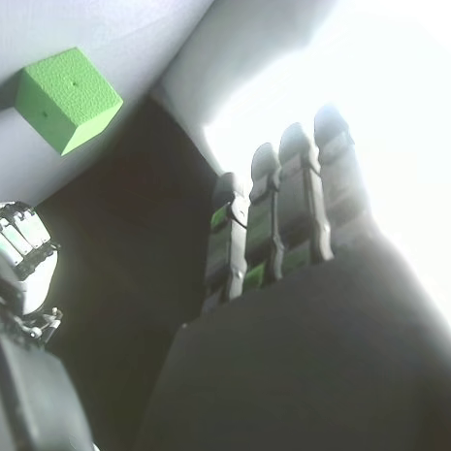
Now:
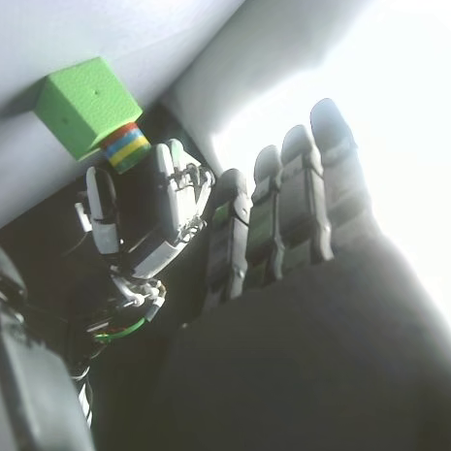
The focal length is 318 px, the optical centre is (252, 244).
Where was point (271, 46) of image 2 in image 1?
[256, 30]
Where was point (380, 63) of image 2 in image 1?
[368, 42]
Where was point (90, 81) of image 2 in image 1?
[68, 72]
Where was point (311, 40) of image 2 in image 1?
[297, 21]
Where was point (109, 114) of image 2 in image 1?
[88, 105]
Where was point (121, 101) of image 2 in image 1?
[101, 91]
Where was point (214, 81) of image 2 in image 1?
[201, 70]
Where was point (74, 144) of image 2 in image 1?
[55, 138]
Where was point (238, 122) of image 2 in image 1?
[227, 111]
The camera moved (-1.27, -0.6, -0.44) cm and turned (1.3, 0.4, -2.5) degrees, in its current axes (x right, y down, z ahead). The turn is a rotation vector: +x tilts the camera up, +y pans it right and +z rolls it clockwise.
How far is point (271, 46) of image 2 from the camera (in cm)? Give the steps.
In image 1: (256, 30)
Lens distortion: small
Corrected for the turn = (256, 30) rotated by (-1.3, -0.4, 2.5) degrees = (263, 41)
Parallax in x = 263 - 271 = -8 px, too small to triangulate
Depth by eye ≈ 48.7 cm
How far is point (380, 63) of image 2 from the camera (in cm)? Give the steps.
In image 1: (368, 42)
Lens distortion: small
Corrected for the turn = (368, 42) rotated by (-1.3, -0.4, 2.5) degrees = (372, 58)
Parallax in x = 372 - 380 = -8 px, too small to triangulate
Depth by eye ≈ 43.3 cm
